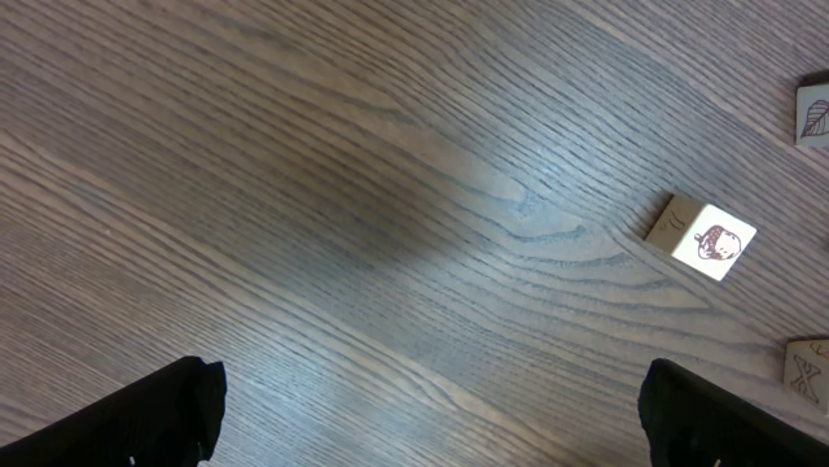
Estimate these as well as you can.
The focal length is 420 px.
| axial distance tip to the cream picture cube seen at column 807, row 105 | 14.9cm |
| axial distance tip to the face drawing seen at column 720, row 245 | 11.2cm |
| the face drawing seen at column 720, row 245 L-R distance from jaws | right: 15.1cm |
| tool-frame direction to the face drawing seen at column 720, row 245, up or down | down |
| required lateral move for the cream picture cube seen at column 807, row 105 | right |
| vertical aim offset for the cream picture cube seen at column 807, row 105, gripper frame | up: 3.7cm |
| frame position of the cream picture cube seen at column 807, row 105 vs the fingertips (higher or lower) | higher |
